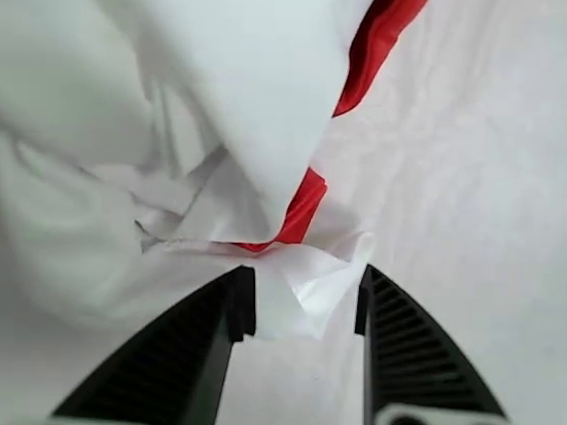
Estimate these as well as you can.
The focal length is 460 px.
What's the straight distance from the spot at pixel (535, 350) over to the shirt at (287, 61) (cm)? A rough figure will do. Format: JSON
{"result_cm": 18}

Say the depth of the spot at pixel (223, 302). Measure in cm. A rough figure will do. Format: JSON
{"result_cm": 11}

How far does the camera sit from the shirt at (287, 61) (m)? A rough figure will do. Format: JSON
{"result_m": 0.10}

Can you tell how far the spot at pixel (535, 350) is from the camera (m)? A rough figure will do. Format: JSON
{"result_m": 0.20}

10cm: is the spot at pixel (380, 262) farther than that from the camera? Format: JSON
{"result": true}

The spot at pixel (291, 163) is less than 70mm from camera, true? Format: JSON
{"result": false}

